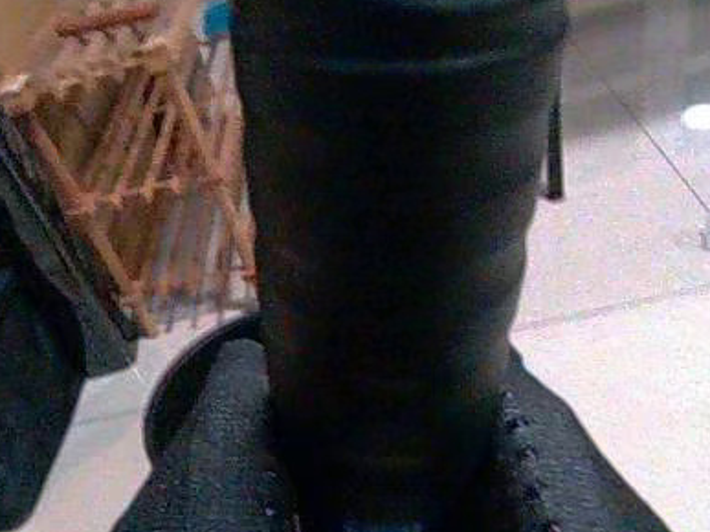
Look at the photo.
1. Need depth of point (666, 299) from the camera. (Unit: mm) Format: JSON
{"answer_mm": 1027}
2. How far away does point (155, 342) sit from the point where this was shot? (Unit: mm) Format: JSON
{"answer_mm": 1217}
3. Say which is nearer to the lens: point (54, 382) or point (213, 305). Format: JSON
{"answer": "point (54, 382)"}
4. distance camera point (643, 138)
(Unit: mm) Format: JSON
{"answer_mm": 1314}
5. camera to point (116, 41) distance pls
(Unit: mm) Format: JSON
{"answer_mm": 994}
